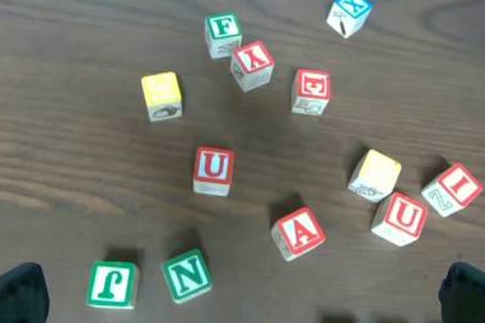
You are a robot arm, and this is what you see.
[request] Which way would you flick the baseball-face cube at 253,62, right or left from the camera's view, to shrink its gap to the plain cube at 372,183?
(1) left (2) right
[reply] 2
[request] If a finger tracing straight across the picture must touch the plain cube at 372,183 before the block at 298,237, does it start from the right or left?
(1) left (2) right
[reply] 2
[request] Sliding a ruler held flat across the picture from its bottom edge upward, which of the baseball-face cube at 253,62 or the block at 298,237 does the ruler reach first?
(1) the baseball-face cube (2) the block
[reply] 2
